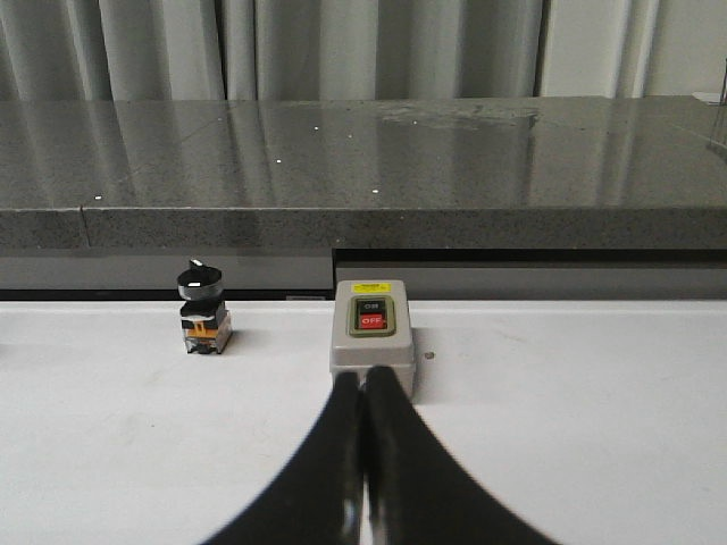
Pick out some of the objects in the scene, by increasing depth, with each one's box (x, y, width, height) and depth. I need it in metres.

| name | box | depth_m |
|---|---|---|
| gray box | [329, 279, 87, 117] | 0.377 |
| small black orange device | [177, 259, 55, 95] | 0.441 |

